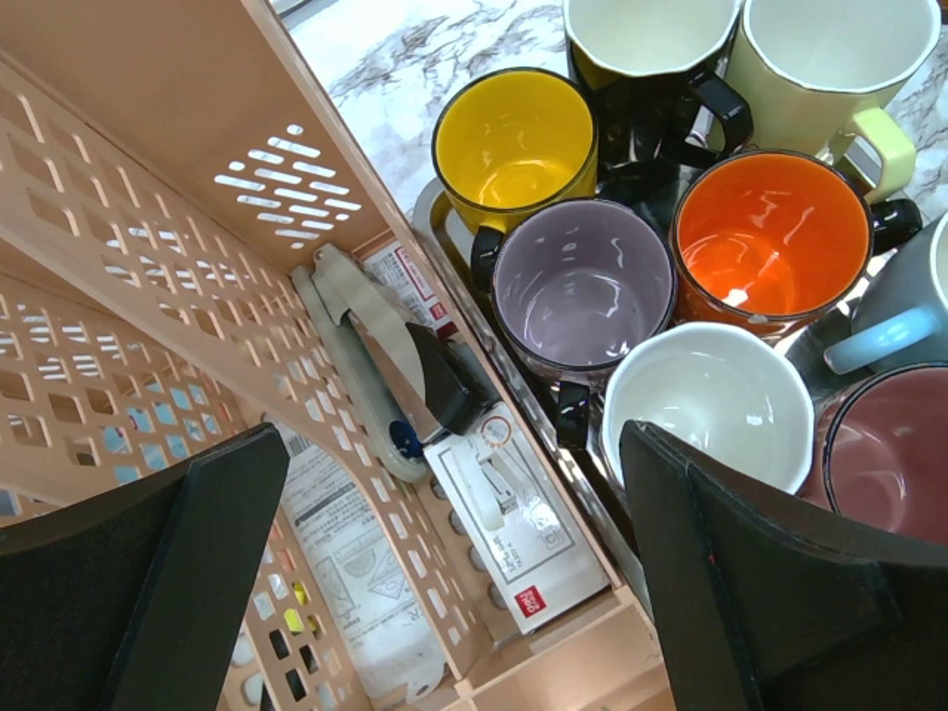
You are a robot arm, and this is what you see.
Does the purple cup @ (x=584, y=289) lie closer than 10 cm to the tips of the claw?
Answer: no
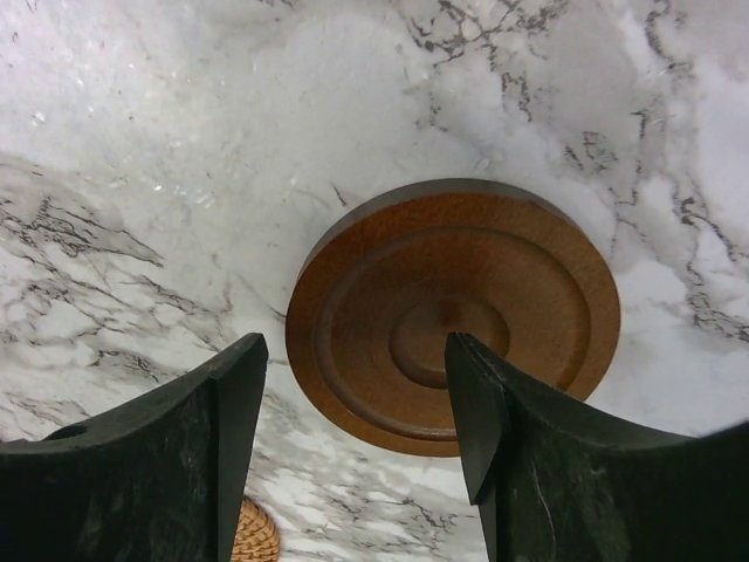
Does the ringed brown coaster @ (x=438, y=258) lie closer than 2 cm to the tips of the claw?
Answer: no
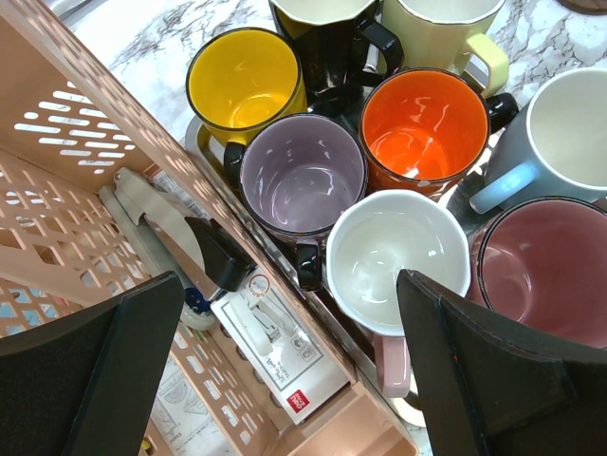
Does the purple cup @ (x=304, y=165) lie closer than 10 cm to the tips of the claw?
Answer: no
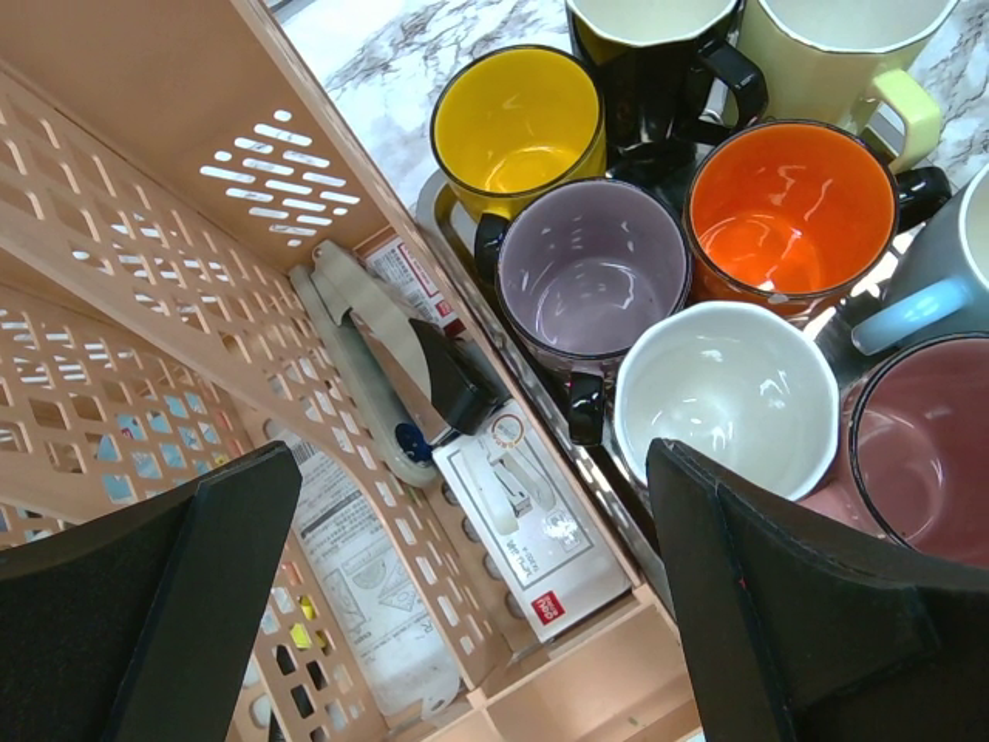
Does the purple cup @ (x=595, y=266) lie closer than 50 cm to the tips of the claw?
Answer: yes
